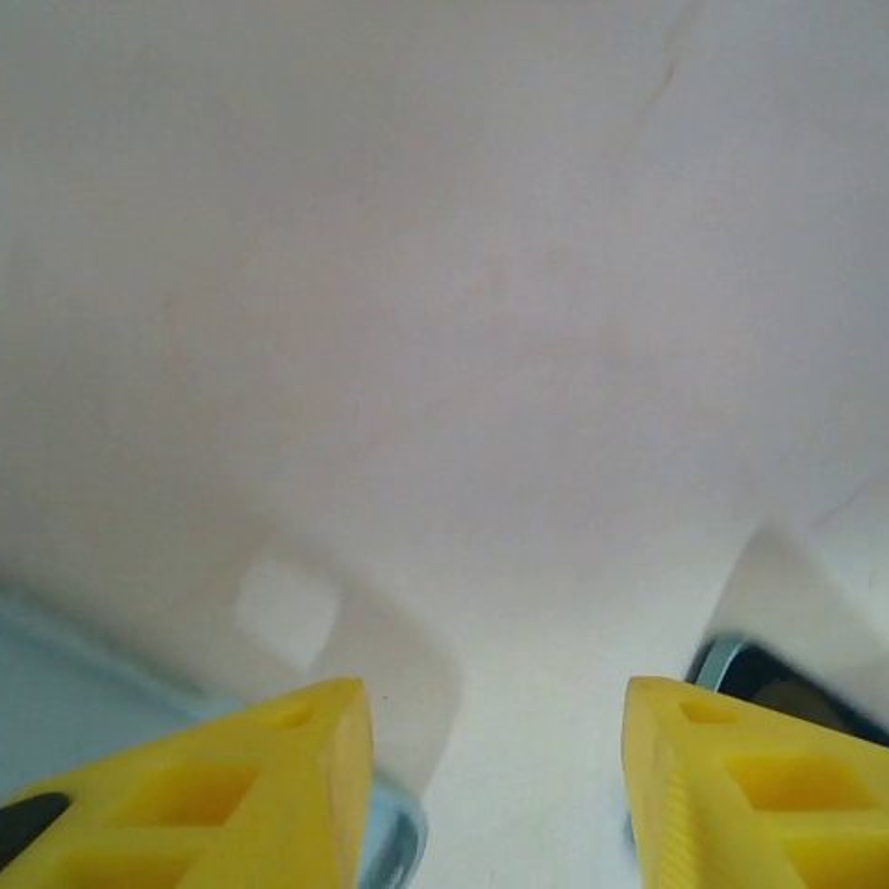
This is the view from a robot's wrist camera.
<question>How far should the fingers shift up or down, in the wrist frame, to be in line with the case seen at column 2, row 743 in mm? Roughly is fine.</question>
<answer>The case seen at column 2, row 743 is 25 millimeters down.</answer>
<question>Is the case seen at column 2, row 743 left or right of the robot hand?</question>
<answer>Left, as far as I can tell.</answer>
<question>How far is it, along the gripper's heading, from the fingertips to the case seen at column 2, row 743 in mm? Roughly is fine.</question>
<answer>I'd say 17 millimeters.</answer>
